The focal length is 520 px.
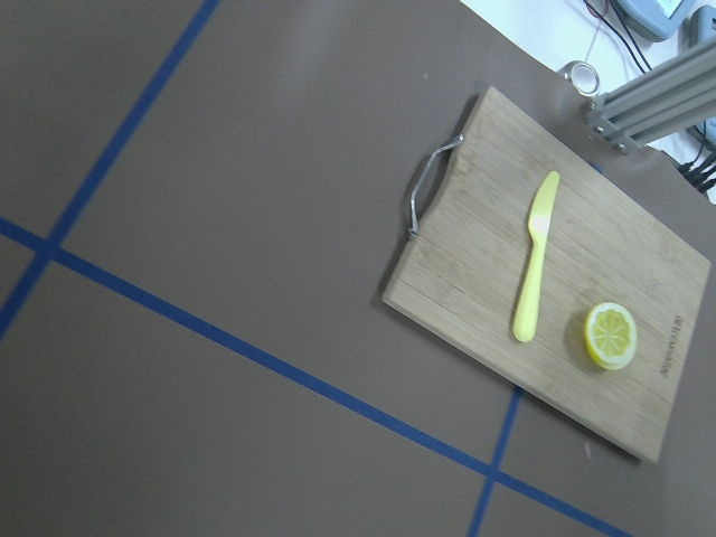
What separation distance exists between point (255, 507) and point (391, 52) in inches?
16.06

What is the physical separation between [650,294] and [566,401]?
15.7cm

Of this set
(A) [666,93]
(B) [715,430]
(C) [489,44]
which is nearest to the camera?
(A) [666,93]

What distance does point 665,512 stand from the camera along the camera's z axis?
530mm

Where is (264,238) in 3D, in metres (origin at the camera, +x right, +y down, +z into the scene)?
(-0.076, -0.026, 0.419)

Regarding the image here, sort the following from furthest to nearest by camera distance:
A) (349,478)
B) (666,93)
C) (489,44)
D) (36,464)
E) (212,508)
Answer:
(489,44) > (666,93) > (349,478) > (212,508) > (36,464)

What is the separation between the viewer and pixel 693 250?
577 millimetres

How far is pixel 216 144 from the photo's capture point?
0.416m

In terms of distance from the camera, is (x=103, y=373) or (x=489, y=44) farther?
(x=489, y=44)

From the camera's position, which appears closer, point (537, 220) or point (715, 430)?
point (537, 220)

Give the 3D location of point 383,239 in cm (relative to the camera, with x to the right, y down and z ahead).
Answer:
(2.2, -2.8, 45.7)

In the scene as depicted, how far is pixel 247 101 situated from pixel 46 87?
146 millimetres

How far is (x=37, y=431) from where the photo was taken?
34.7cm

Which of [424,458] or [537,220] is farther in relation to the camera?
[537,220]

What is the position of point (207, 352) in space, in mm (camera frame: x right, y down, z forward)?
(-114, 61, 393)

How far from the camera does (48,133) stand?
1.224ft

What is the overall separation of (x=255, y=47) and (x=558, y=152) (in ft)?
1.011

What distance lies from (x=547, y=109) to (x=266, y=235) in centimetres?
33.0

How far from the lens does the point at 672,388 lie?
0.538 m

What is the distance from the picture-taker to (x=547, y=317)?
0.491 m

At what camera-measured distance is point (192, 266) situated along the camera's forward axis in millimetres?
397

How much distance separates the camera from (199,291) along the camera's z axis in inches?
15.61

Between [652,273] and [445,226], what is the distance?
0.252 meters
